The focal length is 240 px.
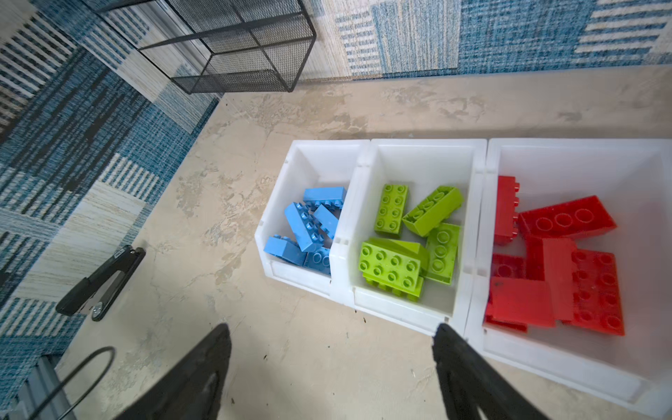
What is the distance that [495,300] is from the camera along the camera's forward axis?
0.640 feet

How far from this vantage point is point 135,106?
0.564 meters

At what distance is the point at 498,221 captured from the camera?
236mm

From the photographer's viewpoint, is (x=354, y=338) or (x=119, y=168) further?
(x=119, y=168)

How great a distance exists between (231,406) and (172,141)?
0.612 meters

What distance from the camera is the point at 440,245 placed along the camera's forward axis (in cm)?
26.7

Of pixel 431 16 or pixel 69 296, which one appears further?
pixel 69 296

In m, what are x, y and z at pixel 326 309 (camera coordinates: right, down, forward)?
(-0.008, 0.124, 0.307)

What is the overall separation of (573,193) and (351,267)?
23.5 cm

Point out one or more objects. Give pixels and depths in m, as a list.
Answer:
- white plastic bins (473, 218): 0.208 m

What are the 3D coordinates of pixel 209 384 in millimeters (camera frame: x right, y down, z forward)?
(-42, 57, 81)

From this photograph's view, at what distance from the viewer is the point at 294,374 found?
29.1cm

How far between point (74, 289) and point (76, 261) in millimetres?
121

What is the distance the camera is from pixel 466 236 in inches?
8.01

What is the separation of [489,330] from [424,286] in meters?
0.077

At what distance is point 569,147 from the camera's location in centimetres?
19.9

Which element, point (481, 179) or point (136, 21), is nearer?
point (481, 179)

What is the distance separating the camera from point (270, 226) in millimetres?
312
